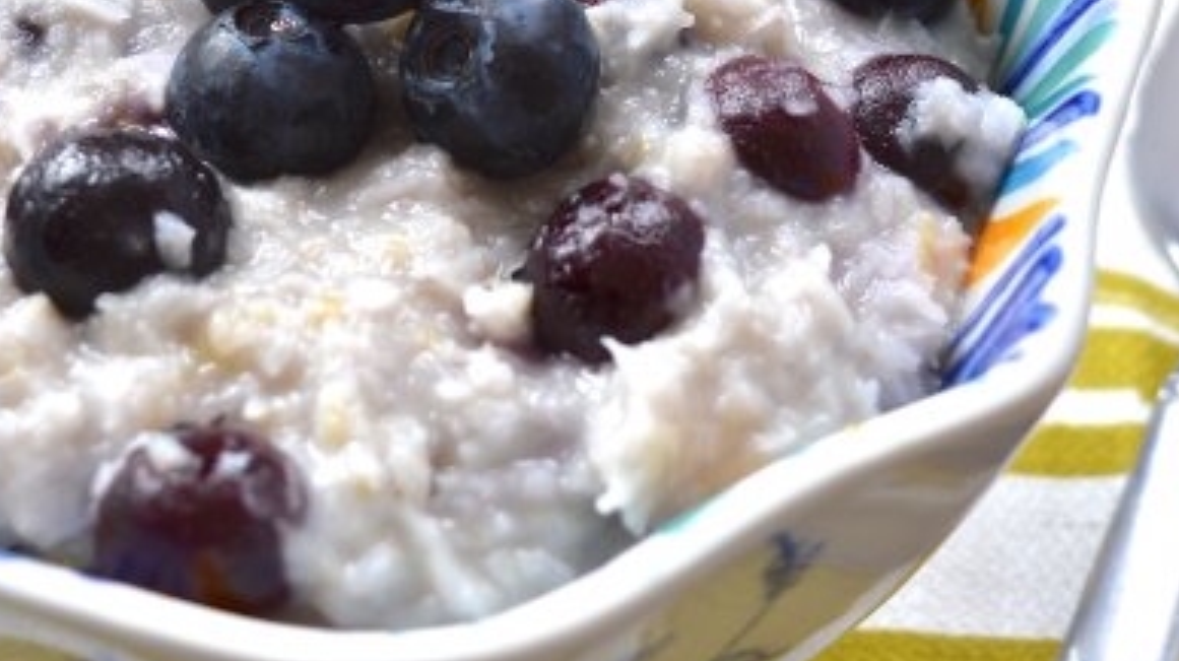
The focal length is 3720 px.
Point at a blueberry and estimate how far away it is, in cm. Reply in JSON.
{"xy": [111, 217], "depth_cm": 25.4}
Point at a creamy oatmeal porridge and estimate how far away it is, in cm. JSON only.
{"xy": [403, 223], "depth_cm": 26.0}
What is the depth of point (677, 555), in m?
0.23
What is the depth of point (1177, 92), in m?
0.32
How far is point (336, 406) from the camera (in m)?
0.25
